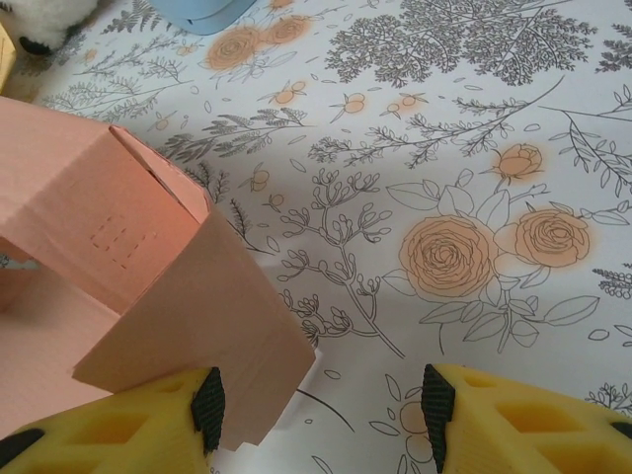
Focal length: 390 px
Splitting the image down the middle, would the right piece hold less or more of the paper box near (111, 293) than the left piece?
less
Cropping away the half of the image without the part of the paper box near (111, 293), which half would be kept, right or left?
left
